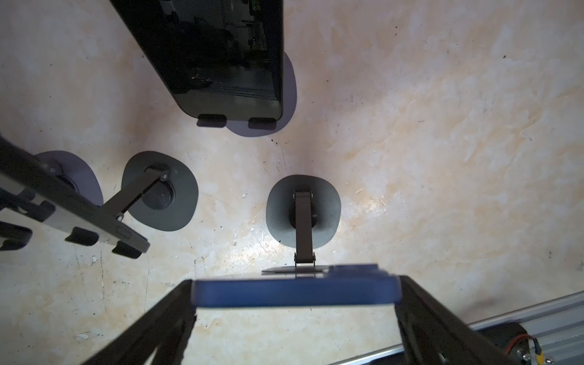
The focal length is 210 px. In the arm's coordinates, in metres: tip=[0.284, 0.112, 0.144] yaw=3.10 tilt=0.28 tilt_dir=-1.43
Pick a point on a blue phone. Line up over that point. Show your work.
Blue phone: at (293, 292)
Where the gripper would land: (298, 210)
Error right in the image ≈ 0.002 m
Error up in the image ≈ 0.024 m (measured parallel to the ground, though from here the point appears below the landing spot)
Image right, in the arm's axes = (cos(yaw), sin(yaw)) = (cos(3.10), sin(3.10)) = (-0.999, 0.042)
Image up, in the arm's axes = (-sin(yaw), cos(yaw)) = (-0.042, -0.999)
Move = error right × image right + error up × image up = 0.002 × (-0.999, 0.042) + 0.024 × (-0.042, -0.999) = (-0.003, -0.024) m
New position = tip + move = (0.284, 0.112) + (-0.003, -0.024) = (0.281, 0.088) m
Distance to move = √((-0.003)² + (-0.024)²) = 0.024 m
Lined up already (within 0.02 m)? 0.024 ≥ 0.02, so no
